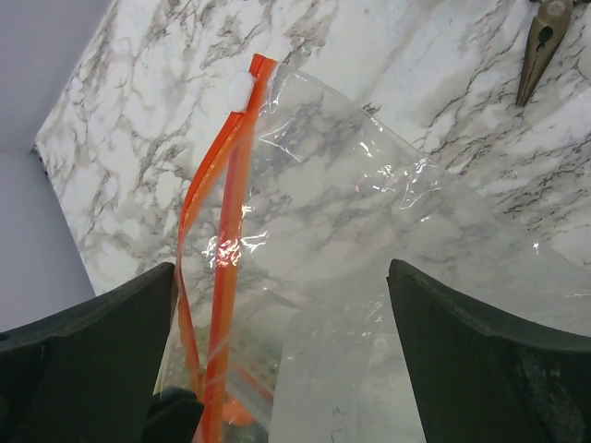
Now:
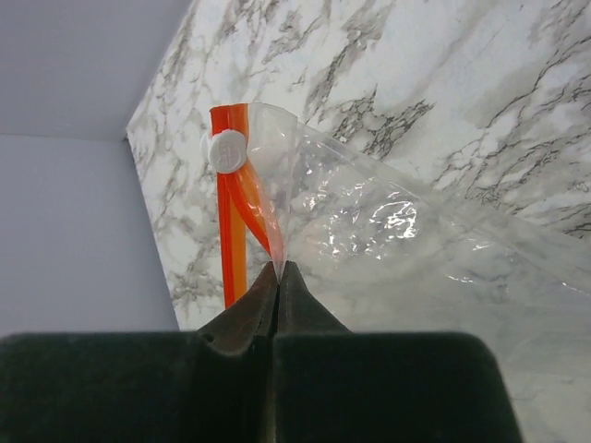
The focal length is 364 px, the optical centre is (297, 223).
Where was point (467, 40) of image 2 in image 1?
[406, 48]
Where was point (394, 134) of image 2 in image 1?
[344, 135]
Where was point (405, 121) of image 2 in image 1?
[354, 123]
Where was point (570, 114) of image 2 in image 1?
[496, 114]
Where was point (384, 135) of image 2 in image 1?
[334, 136]
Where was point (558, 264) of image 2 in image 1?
[497, 242]
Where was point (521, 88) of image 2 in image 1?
[455, 91]
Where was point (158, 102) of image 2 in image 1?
[76, 110]
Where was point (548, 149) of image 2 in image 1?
[482, 143]
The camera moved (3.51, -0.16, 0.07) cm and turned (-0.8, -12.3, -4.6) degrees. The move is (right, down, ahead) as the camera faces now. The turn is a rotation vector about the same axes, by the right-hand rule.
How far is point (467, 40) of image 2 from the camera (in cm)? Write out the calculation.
Match in image 1: (406, 48)
Lens distortion: small
With the camera's turn undone = (406, 48) rotated by (0.8, 12.3, 4.6) degrees = (516, 37)
Shift in x = 516 - 467 = 49 px
Pixels from centre = 516 - 297 = 219 px
Depth = (focal length * move right - pixels from centre * move ahead) / shift = (364 * 3.51 - 219 * 0.07) / 49 = (1277.64 - 15.33) / 49 = 1262.31 / 49 = 25.8 cm
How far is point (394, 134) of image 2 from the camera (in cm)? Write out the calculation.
Match in image 1: (344, 135)
Lens distortion: small
With the camera's turn undone = (344, 135) rotated by (0.8, 12.3, 4.6) degrees = (435, 132)
Shift in x = 435 - 394 = 41 px
Pixels from centre = 435 - 297 = 138 px
Depth = (focal length * move right - pixels from centre * move ahead) / shift = (364 * 3.51 - 138 * 0.07) / 41 = (1277.64 - 9.66) / 41 = 1267.98 / 41 = 30.9 cm
